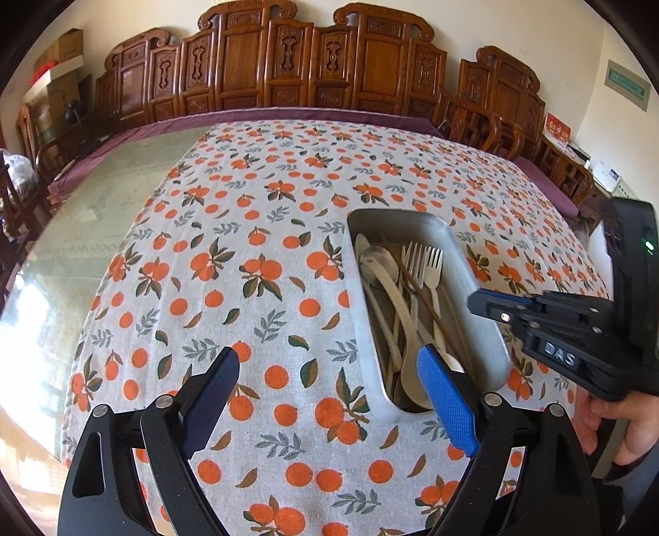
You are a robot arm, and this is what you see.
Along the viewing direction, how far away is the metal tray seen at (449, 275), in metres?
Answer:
About 0.267 m
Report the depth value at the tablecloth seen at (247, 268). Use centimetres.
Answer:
About 27.2 cm
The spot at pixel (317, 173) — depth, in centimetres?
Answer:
About 40.7 cm
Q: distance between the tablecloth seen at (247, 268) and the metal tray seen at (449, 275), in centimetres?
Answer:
About 22.9 cm
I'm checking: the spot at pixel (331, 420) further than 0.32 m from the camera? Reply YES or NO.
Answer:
NO
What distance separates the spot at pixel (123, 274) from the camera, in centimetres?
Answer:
About 24.9 cm
